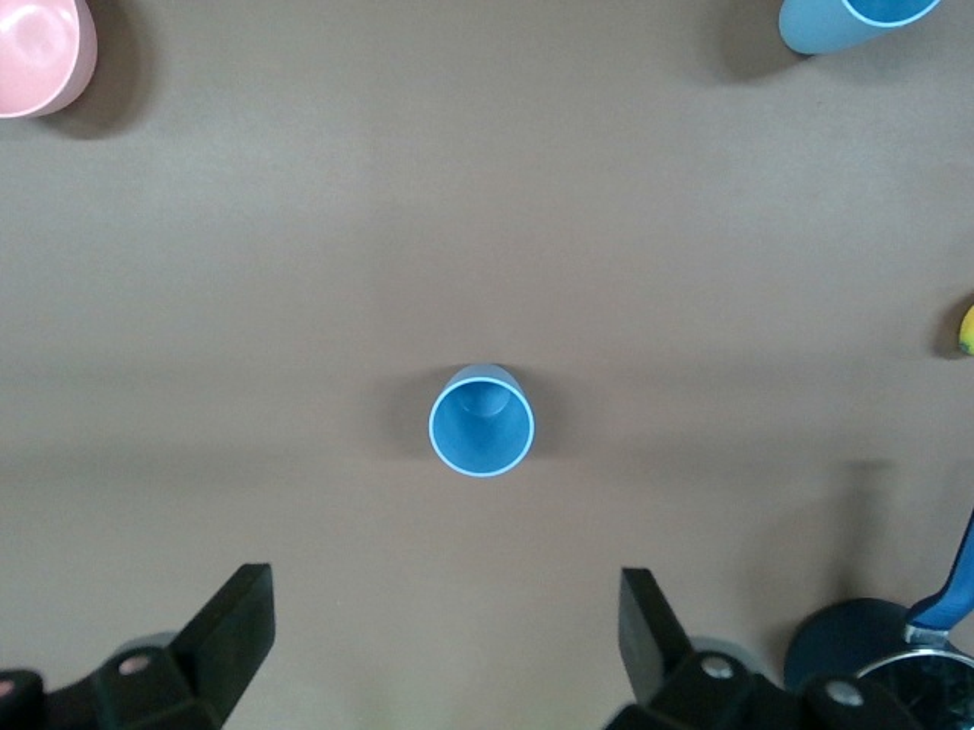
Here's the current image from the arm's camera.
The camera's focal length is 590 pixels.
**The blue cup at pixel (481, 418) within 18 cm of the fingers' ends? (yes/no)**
No.

